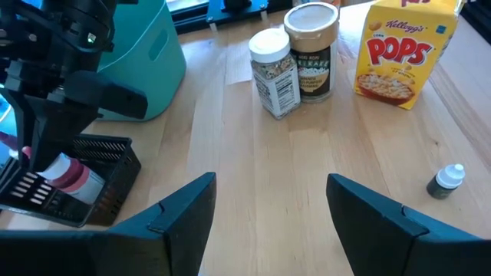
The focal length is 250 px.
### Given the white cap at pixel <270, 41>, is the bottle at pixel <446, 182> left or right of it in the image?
right

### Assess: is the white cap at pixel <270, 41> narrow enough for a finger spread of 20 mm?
No.

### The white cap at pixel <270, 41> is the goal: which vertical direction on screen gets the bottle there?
up

